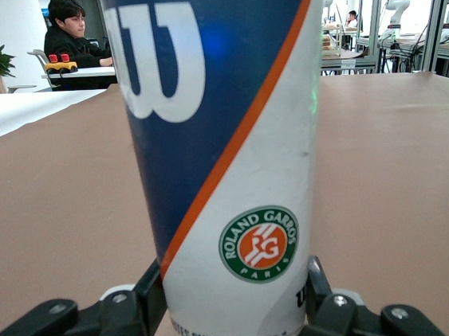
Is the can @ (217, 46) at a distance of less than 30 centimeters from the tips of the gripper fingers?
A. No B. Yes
B
